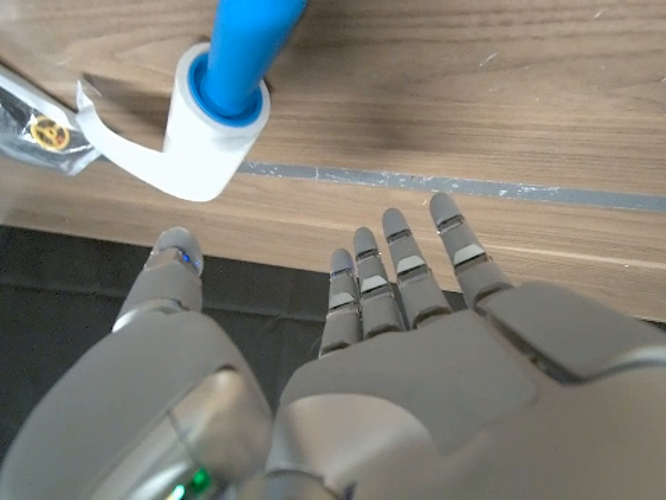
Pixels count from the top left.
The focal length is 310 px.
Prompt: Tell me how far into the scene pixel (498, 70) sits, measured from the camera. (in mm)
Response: 159 millimeters

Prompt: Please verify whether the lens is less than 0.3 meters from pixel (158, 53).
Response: yes

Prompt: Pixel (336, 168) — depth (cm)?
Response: 25.8 centimeters

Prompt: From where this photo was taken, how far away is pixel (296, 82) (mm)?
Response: 191 millimeters

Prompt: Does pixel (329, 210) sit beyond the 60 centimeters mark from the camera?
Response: no

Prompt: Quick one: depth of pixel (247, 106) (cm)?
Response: 17.6 centimeters

